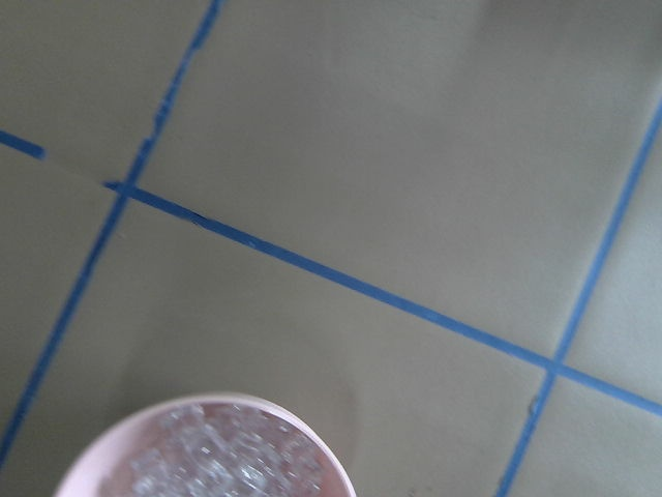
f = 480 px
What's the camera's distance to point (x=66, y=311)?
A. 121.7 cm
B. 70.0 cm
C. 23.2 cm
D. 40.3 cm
D
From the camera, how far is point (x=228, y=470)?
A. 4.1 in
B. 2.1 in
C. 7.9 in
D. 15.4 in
D
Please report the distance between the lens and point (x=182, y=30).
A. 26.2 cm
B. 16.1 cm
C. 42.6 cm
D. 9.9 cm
C
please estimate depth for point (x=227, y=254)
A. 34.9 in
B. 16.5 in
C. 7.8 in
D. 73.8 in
B
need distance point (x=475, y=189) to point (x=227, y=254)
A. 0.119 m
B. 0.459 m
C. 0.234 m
C
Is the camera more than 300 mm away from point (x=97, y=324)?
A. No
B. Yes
B
